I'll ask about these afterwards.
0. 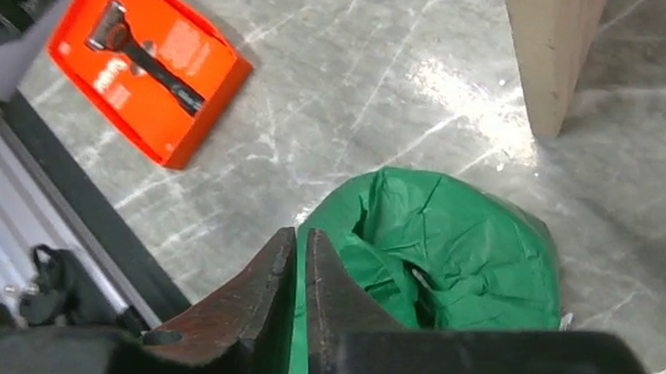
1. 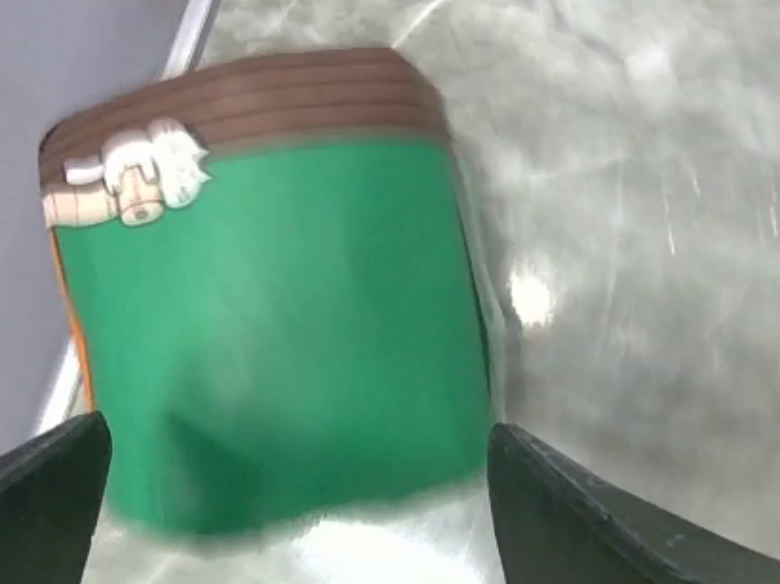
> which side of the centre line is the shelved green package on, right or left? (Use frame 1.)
left
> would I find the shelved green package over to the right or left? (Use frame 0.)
right
